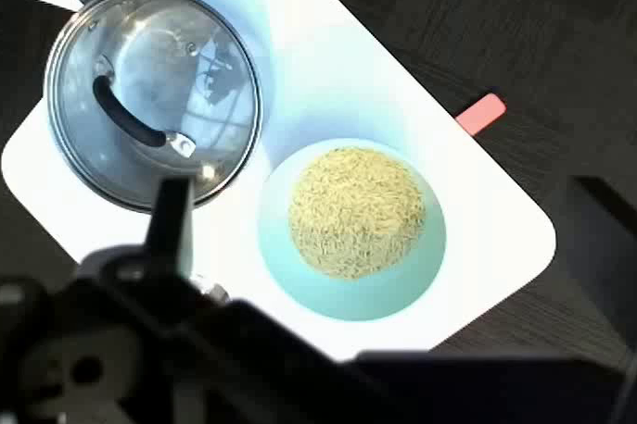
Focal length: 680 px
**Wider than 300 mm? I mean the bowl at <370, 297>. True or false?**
false

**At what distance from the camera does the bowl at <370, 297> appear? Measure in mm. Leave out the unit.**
543

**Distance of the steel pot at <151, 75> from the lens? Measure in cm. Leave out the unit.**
56.6

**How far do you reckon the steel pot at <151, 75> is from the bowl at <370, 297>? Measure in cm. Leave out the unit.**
25.4

